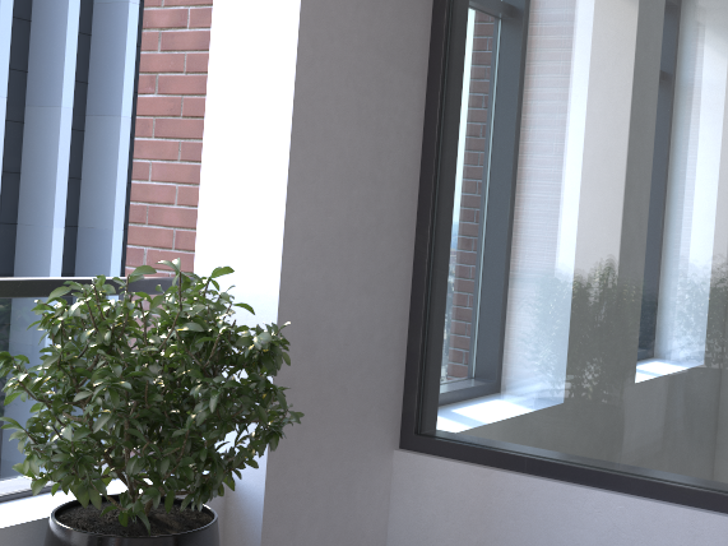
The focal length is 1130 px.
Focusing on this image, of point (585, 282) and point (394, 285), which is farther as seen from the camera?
point (394, 285)

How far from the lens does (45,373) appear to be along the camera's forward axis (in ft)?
9.68

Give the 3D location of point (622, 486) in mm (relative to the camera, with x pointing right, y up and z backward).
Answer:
(849, -700, -3697)

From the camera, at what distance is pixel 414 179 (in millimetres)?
4095

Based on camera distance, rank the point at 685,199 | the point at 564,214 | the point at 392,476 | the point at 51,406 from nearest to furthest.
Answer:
the point at 51,406, the point at 685,199, the point at 564,214, the point at 392,476

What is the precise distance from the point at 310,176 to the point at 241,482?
38.6 inches

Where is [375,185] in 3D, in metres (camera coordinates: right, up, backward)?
(0.04, 0.30, -3.88)

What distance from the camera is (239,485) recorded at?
11.7 ft

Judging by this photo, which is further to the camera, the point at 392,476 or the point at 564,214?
the point at 392,476

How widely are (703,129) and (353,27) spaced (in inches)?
46.3

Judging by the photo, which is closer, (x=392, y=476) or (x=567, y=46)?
(x=567, y=46)

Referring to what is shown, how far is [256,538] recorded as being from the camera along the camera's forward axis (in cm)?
353

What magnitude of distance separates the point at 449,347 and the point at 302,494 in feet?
2.56

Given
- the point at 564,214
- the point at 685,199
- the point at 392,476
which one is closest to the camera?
the point at 685,199

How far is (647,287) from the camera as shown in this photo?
3675 mm

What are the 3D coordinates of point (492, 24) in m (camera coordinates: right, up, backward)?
(0.46, 0.88, -3.98)

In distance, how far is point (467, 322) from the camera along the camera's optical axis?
13.3 ft

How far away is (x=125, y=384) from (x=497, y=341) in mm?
1742

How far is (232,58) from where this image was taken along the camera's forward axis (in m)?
3.58

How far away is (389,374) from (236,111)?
112 cm

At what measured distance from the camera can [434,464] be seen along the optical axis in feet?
13.3

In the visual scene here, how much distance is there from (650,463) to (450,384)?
78 centimetres

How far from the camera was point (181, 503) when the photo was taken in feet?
10.1
